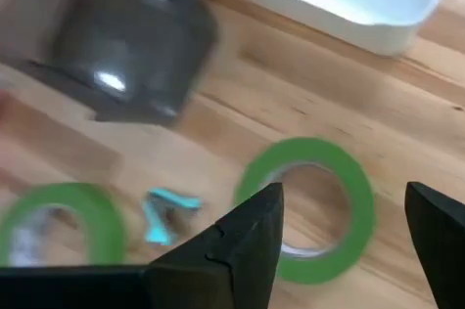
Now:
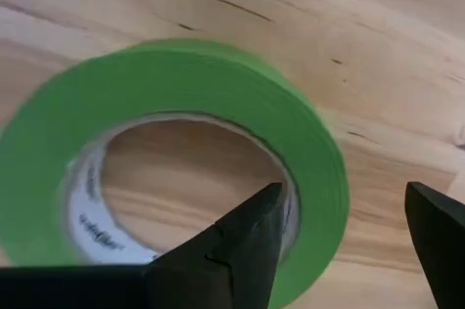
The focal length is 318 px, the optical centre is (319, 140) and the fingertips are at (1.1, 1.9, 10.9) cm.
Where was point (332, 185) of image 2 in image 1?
[366, 213]
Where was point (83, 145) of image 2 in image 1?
[269, 172]
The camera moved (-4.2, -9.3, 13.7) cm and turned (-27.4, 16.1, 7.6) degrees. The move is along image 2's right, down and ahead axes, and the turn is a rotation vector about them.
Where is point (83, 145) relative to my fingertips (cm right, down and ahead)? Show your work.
Same point in image 1: (269, 172)
Lens distortion: small
Corrected for the turn = (269, 172) rotated by (27.4, -16.1, -7.6) degrees = (156, 23)
Parallax in y = 23 − 145 = -122 px
Pixels from centre = 23 − 140 = -117 px
Depth = (focal length × move down − pixels from centre × move ahead) / parallax = (318 × (-9.3) − (-117) × 13.7) / (-122) = (-2957.4 − (-1602.9)) / (-122) = -1354.5 / (-122) = 11.1 cm
Right of the camera ≈ -8.4 cm
Down from the camera ≈ 0.2 cm
Offset = (right, down, depth) − fingertips = (-8.4, 0.2, 11.1) − (1.1, 1.9, 10.9) = (-9.5, -1.7, 0.2) cm
If I closed now, would that point be between the fingertips? no
